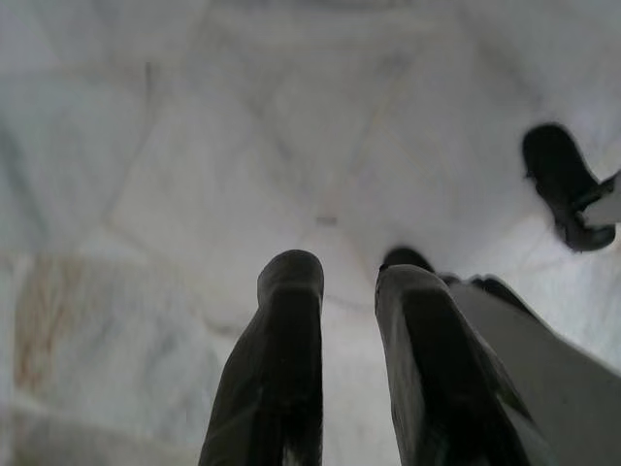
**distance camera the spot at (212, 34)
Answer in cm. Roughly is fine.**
59

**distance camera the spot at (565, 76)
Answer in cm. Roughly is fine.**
54

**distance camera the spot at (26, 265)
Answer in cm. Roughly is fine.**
66

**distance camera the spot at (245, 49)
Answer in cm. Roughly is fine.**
59

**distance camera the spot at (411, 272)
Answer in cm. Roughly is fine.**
10

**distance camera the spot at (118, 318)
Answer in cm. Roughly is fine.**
66

